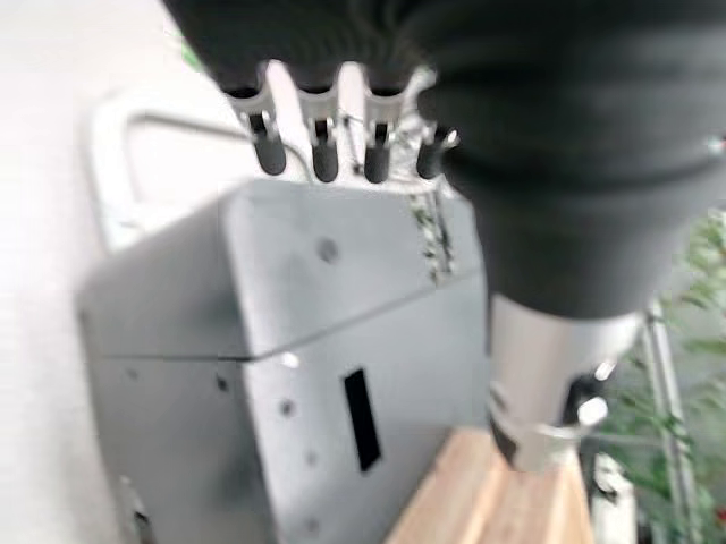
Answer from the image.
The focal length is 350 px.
camera to the spot at pixel (518, 416) distance pls
Report lengths in centimeters. Roughly is fine.
10 cm
Which is further off, the spot at pixel (512, 342) or the spot at pixel (314, 399)?
The spot at pixel (314, 399)
How far apart are the spot at pixel (186, 450) and the spot at pixel (314, 399) in real space, point to point (centimeters)? Roughly is fine.
12 cm
Estimate the distance between the camera and the spot at pixel (186, 450). Report lengths in centimeters. Roughly is fine.
30 cm
Can you tell if the spot at pixel (558, 406) is more than 4 cm away from the camera? Write 1 for yes and 0 for no.
1
What's the length of the vector from the spot at pixel (346, 393) to the spot at pixel (558, 406) (centimeters)? Roughly is fine.
24 cm
